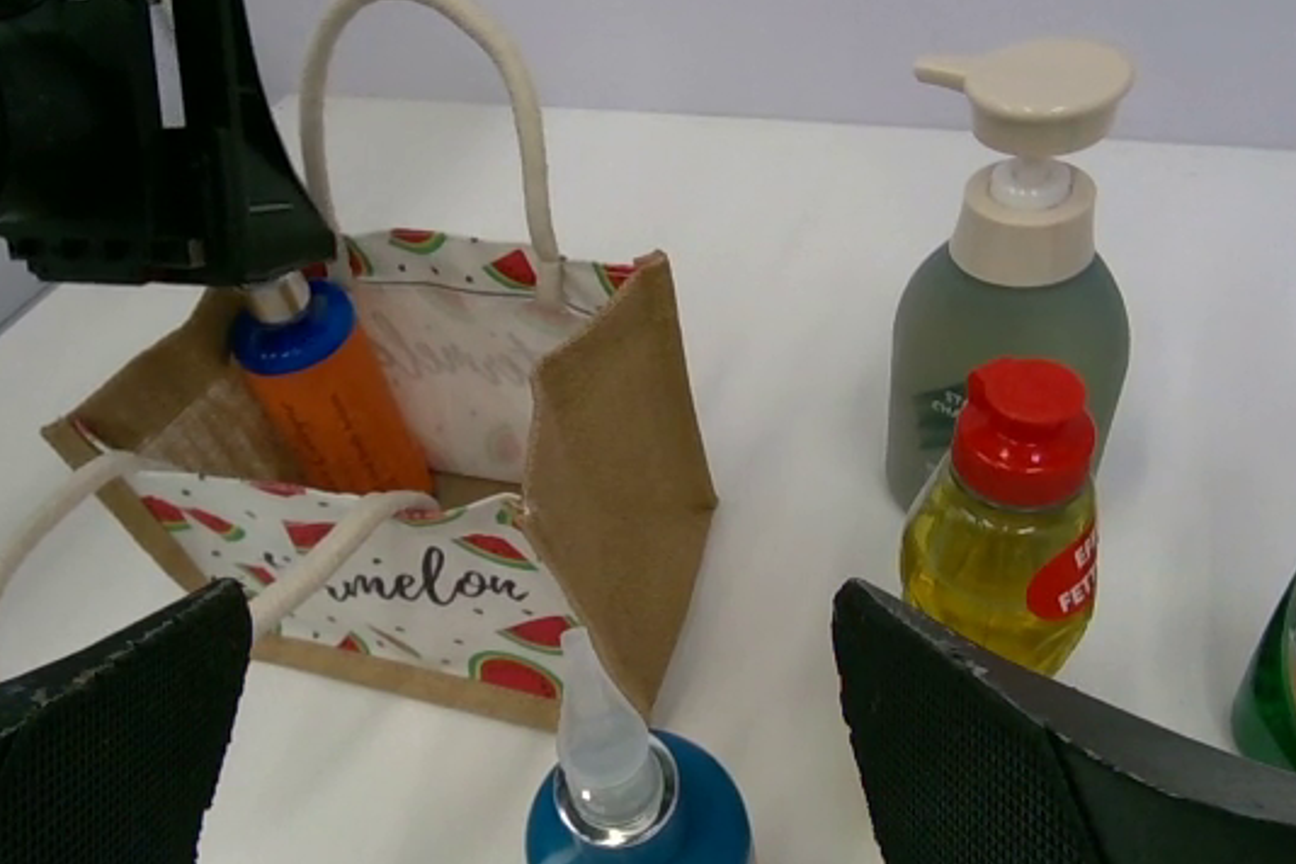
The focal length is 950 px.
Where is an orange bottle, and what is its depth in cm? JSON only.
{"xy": [304, 353], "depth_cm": 40.1}
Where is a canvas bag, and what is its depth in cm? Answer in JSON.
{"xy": [556, 360], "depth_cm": 33.1}
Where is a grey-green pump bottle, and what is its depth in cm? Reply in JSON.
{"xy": [1022, 285], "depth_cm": 32.4}
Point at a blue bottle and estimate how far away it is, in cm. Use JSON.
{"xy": [639, 821], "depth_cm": 20.8}
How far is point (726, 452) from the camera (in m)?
0.492
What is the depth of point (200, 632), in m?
0.128
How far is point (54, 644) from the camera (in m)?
0.499
